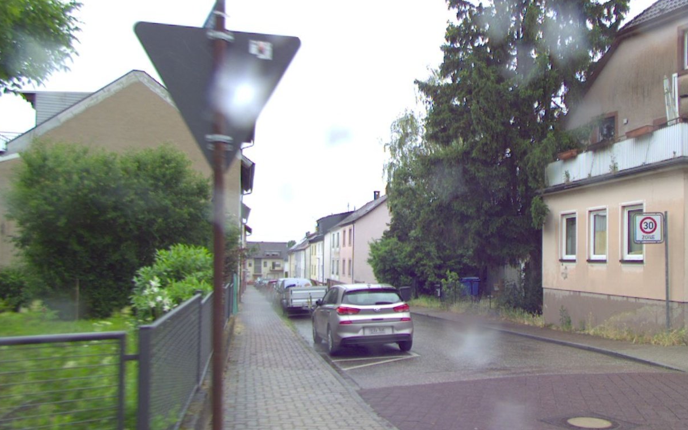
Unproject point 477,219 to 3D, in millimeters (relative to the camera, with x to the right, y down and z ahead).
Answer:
(4654, 157, 19163)

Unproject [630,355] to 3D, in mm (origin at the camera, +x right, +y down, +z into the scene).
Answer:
(5896, 2768, 10886)

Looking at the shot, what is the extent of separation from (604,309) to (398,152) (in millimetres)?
25817

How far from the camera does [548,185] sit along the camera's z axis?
1731cm

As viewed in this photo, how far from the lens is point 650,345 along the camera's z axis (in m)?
11.6

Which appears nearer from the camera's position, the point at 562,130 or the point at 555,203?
the point at 555,203

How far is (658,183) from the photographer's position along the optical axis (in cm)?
1271

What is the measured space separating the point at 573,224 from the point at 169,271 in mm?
12610

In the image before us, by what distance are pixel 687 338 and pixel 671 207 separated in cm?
288

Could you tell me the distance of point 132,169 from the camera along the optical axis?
56.1 feet

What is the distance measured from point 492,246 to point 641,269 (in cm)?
685

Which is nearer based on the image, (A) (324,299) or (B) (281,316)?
(A) (324,299)

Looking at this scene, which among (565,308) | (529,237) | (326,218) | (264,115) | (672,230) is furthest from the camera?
(326,218)

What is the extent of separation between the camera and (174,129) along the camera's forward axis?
26.9 metres

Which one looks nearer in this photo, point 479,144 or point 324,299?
point 324,299

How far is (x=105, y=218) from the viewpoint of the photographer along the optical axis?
55.5ft

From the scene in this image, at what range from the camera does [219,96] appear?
2.95 m

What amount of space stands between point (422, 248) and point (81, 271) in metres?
21.0

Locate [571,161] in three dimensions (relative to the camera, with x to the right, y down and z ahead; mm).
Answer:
(6918, -1560, 16572)

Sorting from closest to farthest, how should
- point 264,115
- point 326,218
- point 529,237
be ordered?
point 264,115 < point 529,237 < point 326,218

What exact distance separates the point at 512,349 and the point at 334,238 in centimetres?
5392

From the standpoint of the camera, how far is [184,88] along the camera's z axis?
2.97 metres

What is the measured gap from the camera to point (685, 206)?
11.9 m
